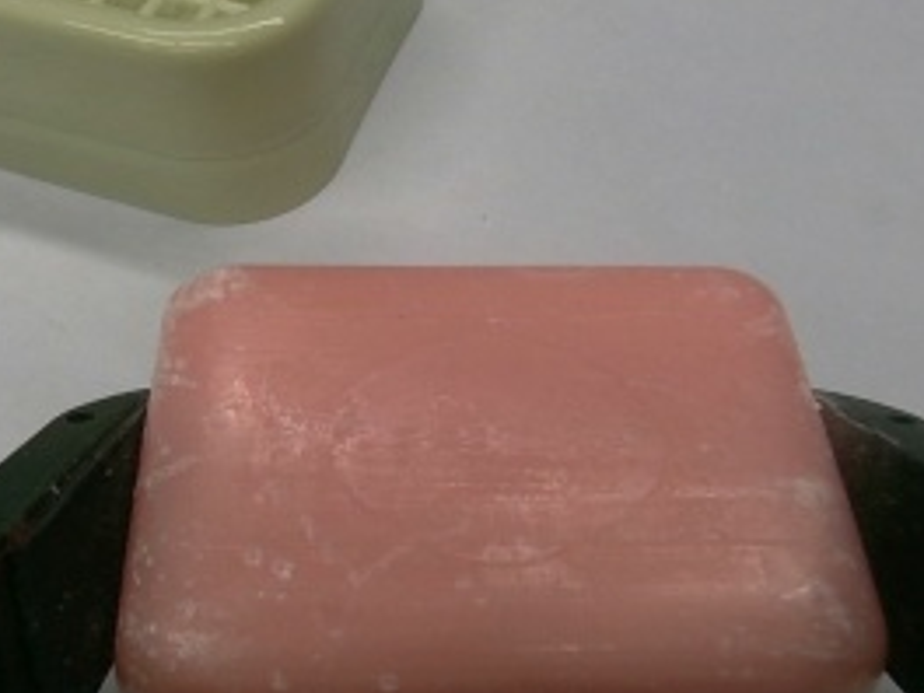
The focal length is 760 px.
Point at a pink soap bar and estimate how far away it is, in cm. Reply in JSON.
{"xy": [491, 512], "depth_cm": 6.7}
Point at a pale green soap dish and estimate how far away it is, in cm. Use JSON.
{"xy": [169, 96], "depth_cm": 11.0}
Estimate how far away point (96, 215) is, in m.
0.131
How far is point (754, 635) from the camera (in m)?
0.063
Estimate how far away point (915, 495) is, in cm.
7.2
